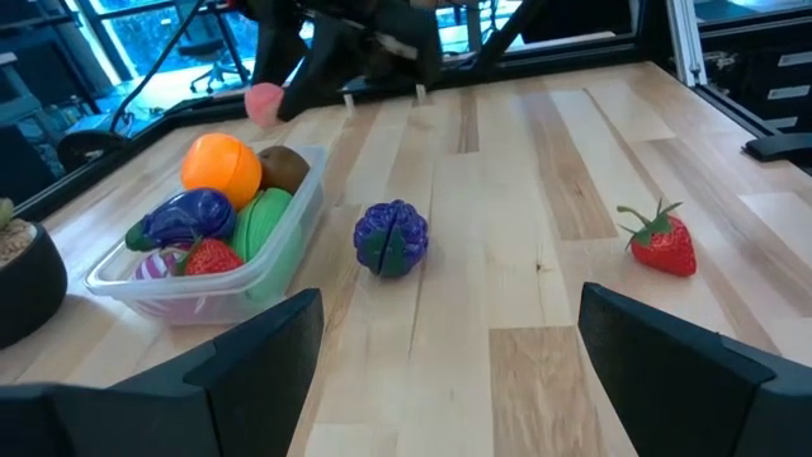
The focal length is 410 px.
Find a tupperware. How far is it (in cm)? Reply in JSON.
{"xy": [212, 298], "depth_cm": 24.9}
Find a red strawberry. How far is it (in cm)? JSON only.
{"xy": [209, 259], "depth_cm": 23.7}
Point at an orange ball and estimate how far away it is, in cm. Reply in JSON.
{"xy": [221, 163], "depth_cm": 27.8}
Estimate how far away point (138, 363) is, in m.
0.257
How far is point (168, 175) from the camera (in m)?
0.511
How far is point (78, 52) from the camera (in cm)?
355.2
